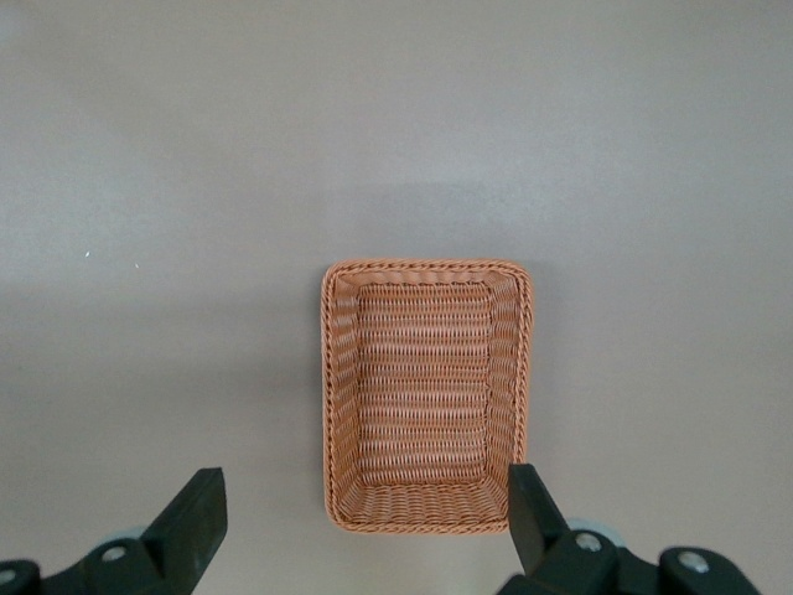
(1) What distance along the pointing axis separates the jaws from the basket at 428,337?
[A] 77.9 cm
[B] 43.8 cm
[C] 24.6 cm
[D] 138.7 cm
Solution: B
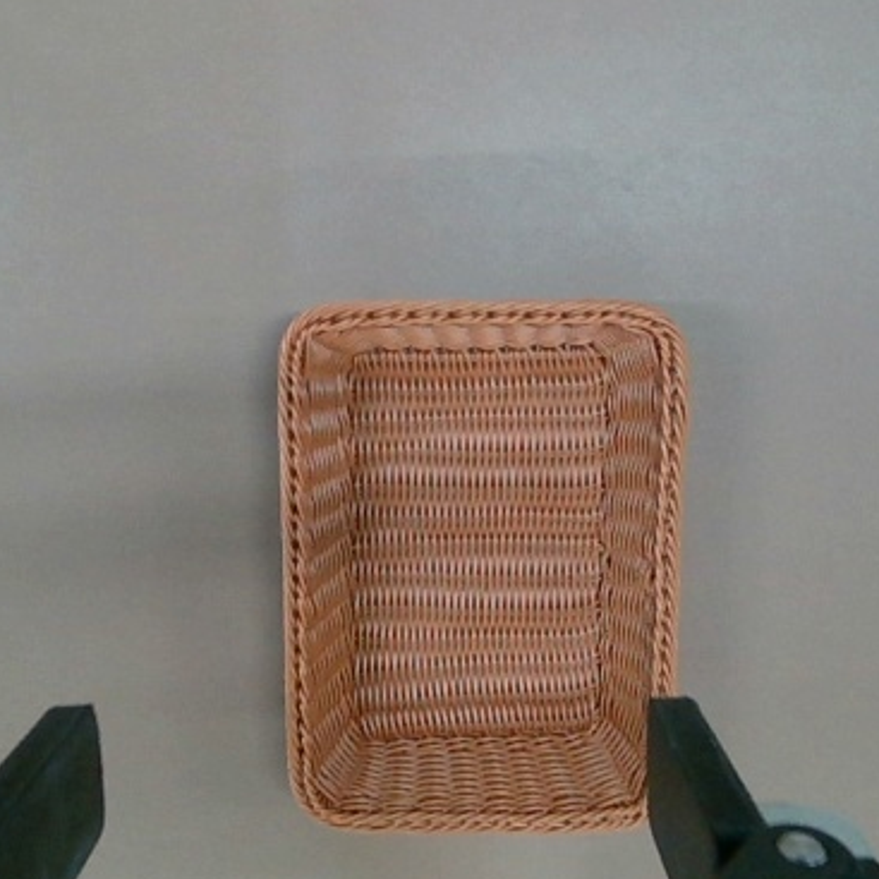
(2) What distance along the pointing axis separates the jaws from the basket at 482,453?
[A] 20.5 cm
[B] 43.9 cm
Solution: B
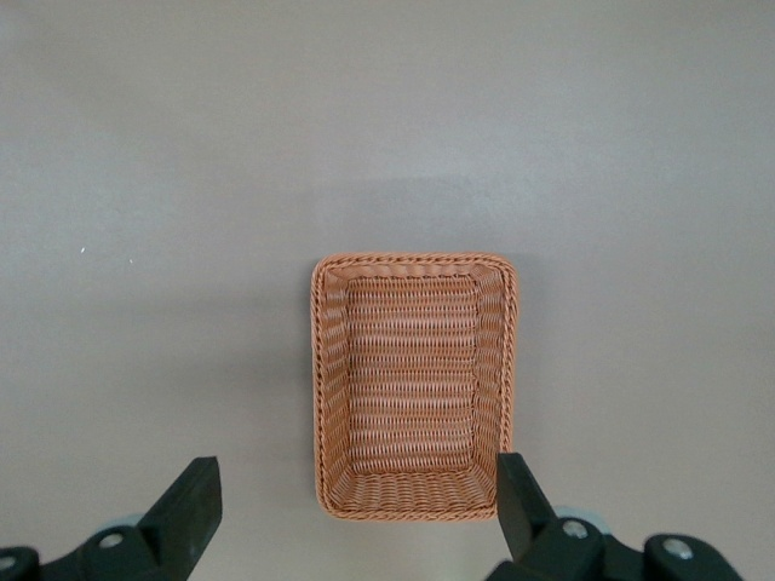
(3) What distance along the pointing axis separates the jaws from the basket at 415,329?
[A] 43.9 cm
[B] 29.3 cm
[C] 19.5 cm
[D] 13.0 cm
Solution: A
